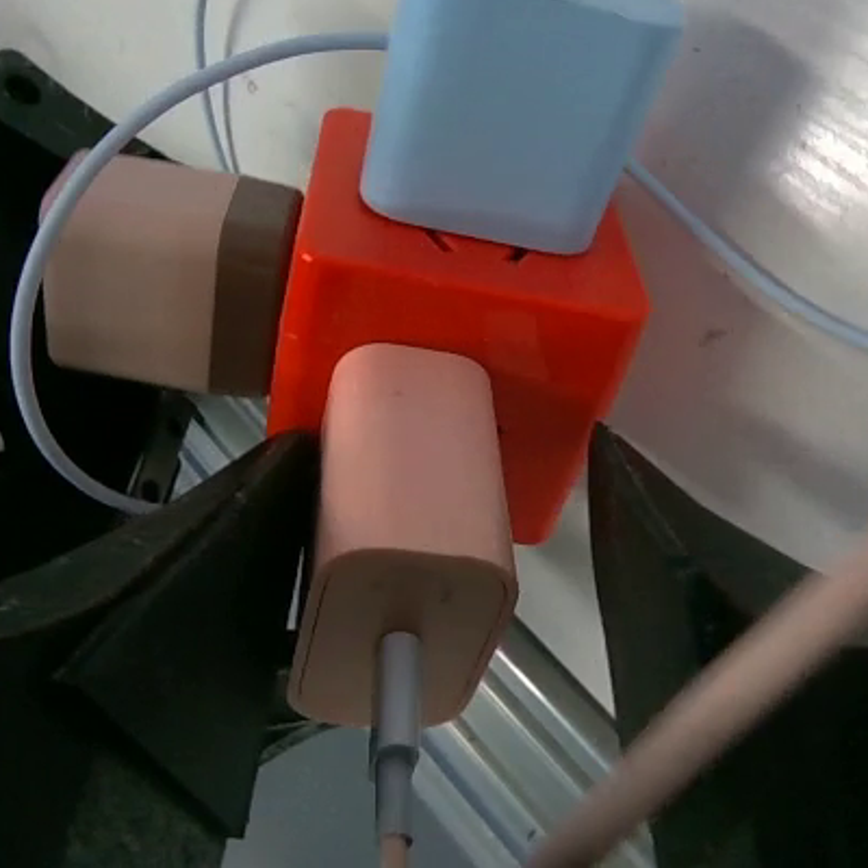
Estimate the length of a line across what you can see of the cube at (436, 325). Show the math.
Actual size ≈ 5.6 cm
Opposite edges: (290, 271), (618, 392)
Size in pixels = sqrt((618 - 290)^2 + (392 - 271)^2) = 350 px
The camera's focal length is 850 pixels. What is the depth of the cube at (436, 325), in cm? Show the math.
Distance from the camera = focal length * actual size / size in pixels = 850 * 5.6 / 350 = 13.6 cm
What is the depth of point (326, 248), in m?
0.129
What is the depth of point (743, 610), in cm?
7.3
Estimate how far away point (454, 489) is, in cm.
11.7
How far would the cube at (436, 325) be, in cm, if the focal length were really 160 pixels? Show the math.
Distance from the camera = focal length * actual size / size in pixels = 160 * 5.6 / 350 = 2.6 cm
